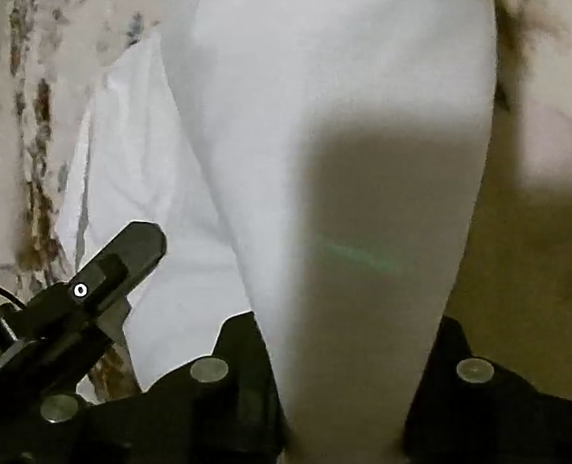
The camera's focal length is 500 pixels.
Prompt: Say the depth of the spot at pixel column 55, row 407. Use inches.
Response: That's 3.0 inches.

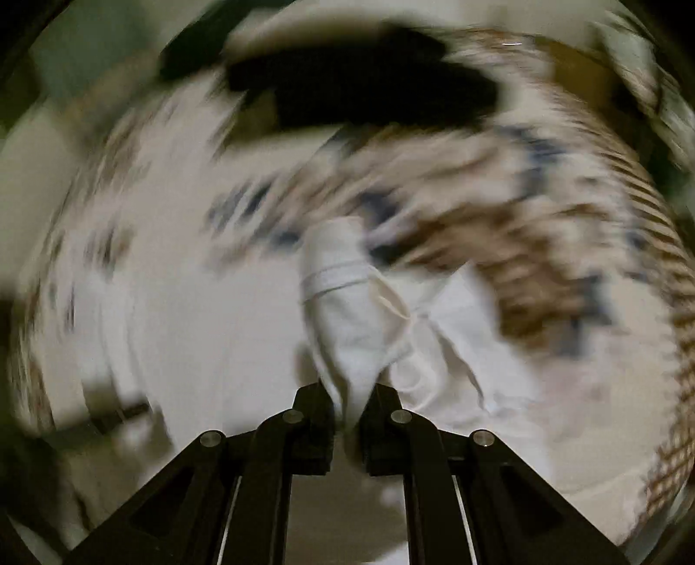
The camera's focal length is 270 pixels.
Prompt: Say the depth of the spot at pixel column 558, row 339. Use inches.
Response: That's 6.2 inches.

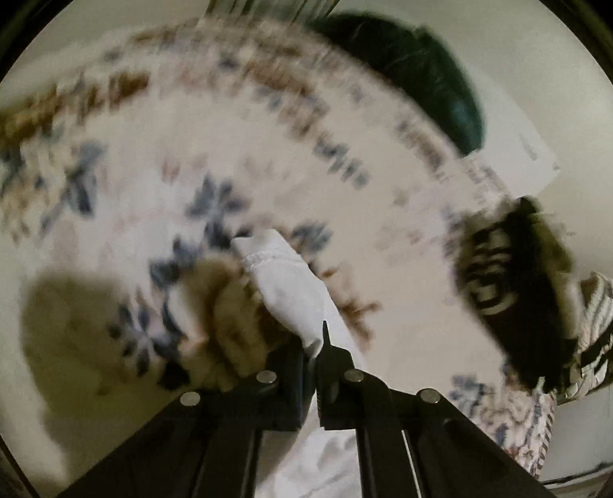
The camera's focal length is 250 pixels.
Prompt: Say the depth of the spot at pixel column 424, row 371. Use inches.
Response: That's 8.4 inches.

